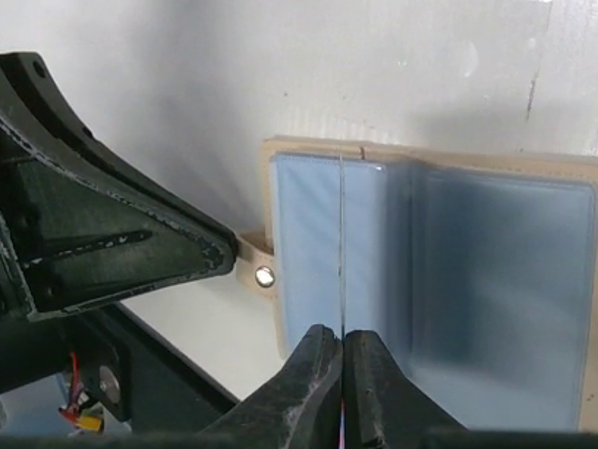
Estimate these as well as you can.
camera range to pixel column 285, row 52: 0.234 m
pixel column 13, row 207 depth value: 0.224 m
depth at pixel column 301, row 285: 0.235 m
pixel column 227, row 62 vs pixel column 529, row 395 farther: pixel column 227, row 62
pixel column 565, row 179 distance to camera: 0.158 m
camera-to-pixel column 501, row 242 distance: 0.171 m
